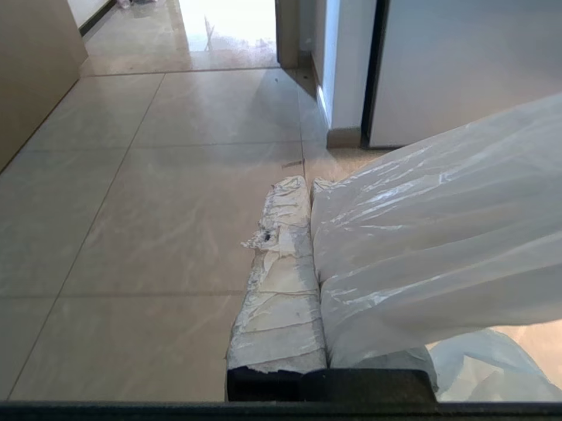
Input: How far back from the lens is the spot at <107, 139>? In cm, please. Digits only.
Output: 136.6
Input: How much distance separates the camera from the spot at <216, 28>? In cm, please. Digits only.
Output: 218.6
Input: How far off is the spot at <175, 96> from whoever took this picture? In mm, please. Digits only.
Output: 1585
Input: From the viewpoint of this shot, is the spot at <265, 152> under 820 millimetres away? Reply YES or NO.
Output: NO.
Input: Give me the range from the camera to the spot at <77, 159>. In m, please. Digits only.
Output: 1.280
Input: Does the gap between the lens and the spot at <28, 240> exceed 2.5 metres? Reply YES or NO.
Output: NO.
